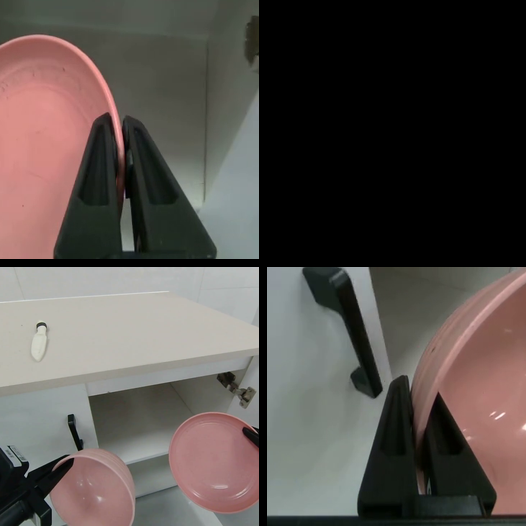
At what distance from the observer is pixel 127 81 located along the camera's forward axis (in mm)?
513

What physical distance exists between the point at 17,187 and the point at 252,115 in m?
0.190

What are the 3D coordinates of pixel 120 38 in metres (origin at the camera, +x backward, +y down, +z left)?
(-0.611, -0.208, 0.022)

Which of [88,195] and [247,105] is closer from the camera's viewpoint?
[88,195]

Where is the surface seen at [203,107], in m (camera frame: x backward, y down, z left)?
(-0.462, -0.036, -0.121)

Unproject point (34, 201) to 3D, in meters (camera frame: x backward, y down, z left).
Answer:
(-0.149, 0.042, 0.055)

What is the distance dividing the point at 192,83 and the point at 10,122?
1.297 ft

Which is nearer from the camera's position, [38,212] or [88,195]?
[88,195]

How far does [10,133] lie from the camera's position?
0.165 metres

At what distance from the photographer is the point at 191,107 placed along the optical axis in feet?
1.520

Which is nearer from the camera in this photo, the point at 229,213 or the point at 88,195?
the point at 88,195

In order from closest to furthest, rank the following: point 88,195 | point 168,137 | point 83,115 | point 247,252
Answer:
point 88,195
point 83,115
point 247,252
point 168,137

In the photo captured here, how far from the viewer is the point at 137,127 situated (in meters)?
0.112

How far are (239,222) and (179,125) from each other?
22.0cm

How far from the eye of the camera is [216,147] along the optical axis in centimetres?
34.5

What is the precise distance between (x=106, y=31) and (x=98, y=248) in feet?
2.061

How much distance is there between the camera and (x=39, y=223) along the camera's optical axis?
14.5 cm

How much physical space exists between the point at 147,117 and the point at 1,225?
0.324m

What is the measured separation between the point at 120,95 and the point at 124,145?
0.383 meters

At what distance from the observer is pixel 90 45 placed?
0.602 metres

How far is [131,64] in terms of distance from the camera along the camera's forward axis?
1.798 ft

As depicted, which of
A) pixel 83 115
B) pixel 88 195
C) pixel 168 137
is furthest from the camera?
pixel 168 137

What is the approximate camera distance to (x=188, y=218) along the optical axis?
75mm
